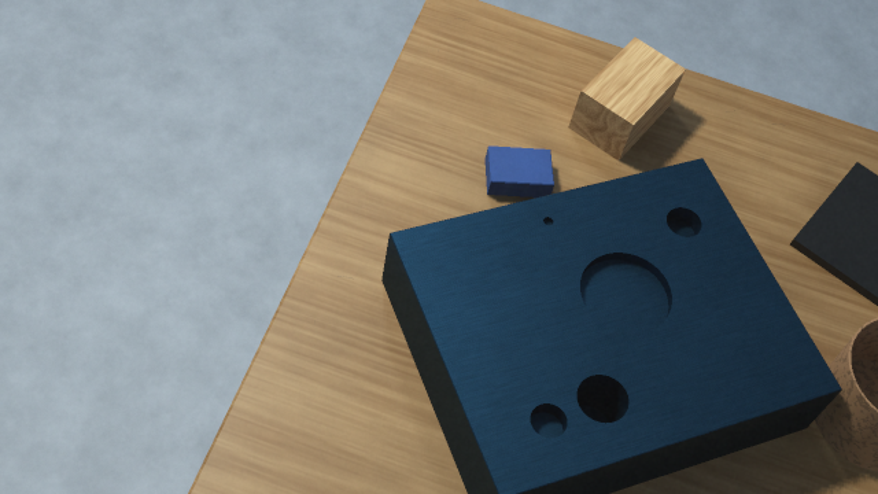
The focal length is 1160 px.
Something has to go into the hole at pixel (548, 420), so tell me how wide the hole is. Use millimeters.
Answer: 20 millimetres
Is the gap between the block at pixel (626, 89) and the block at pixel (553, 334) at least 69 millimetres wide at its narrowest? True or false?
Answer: False
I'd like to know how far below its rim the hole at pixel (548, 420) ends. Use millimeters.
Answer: 11 millimetres
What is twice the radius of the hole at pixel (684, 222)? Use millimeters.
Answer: 22 millimetres
